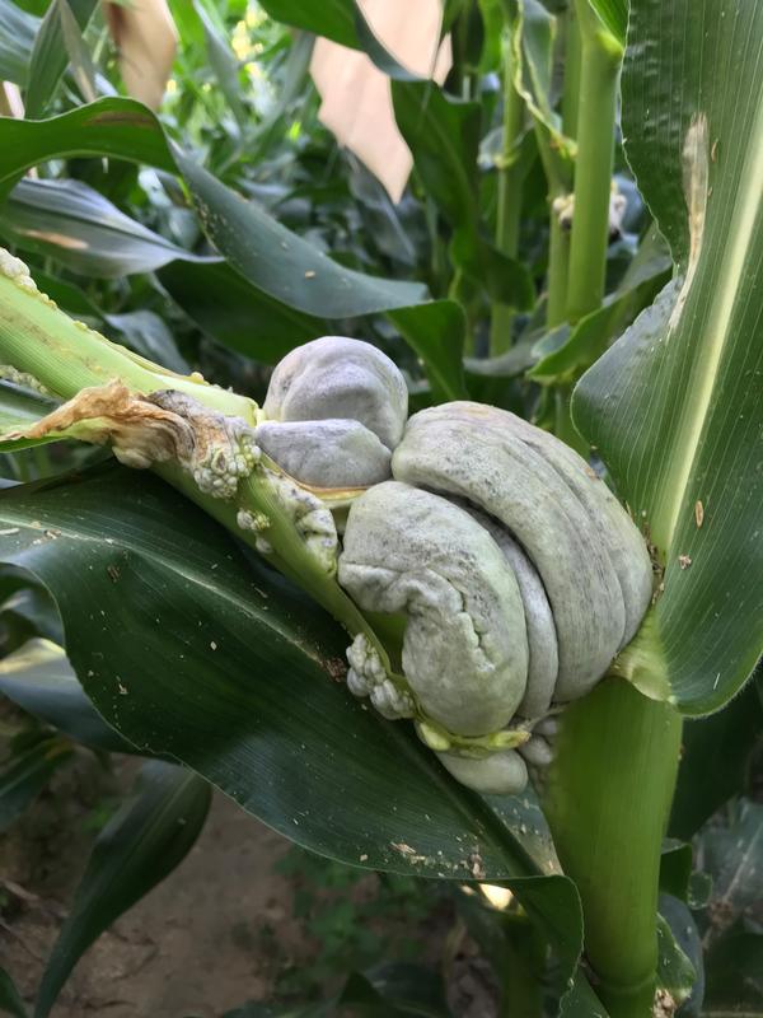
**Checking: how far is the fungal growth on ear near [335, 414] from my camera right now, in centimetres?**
26.9 cm.

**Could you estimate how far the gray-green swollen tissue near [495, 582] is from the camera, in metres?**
0.252 m.

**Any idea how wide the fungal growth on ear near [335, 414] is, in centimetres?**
3.0 cm.

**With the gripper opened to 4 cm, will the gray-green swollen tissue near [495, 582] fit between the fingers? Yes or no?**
No.

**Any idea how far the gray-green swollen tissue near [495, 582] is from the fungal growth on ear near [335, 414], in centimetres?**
5.0 cm.

